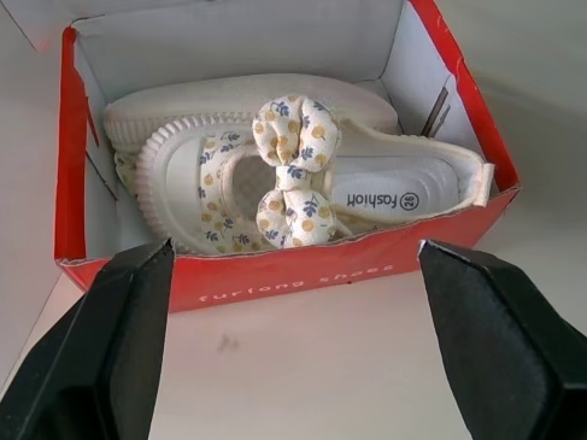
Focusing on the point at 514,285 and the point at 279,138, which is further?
the point at 279,138

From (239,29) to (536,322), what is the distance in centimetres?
23.4

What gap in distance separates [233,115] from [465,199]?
12.4cm

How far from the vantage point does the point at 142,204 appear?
0.783ft

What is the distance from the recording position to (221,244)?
0.230m

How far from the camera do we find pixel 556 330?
0.069m

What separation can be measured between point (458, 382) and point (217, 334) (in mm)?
168

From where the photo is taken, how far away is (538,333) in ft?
0.223

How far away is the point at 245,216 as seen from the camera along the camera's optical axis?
228 mm

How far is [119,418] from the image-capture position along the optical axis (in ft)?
0.205

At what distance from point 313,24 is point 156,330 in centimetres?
22.9

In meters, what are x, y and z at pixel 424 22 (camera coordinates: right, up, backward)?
(0.068, 0.103, -0.254)

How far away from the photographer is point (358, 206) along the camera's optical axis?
0.211 metres

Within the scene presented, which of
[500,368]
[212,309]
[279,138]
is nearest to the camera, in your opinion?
[500,368]

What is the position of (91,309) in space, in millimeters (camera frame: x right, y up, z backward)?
(-30, -13, -67)

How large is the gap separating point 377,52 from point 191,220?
156mm

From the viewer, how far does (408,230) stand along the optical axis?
0.198 meters

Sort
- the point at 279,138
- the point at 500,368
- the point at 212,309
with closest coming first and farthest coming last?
1. the point at 500,368
2. the point at 279,138
3. the point at 212,309

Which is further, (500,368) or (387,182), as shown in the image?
(387,182)

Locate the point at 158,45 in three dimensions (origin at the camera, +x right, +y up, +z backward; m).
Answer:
(-0.074, 0.096, -0.258)

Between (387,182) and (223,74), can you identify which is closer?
(387,182)

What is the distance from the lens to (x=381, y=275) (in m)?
0.247

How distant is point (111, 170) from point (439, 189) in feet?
0.569
